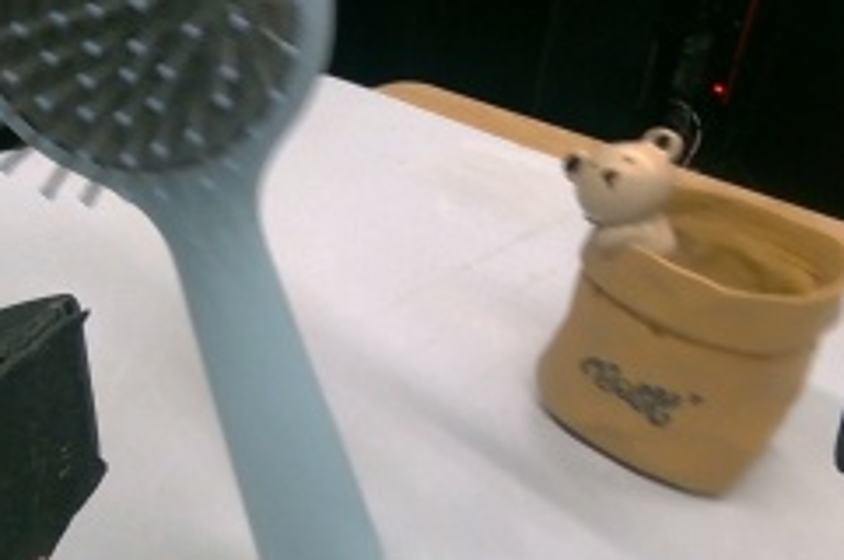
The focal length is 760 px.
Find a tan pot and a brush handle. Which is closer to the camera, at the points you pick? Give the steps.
Tan pot: pixel (674, 365), depth: about 22.3 cm
Brush handle: pixel (295, 481), depth: about 17.7 cm
Depths: 17.7 < 22.3
Closer: brush handle
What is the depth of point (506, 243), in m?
0.39
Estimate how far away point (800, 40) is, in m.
1.60
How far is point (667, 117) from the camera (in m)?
1.85
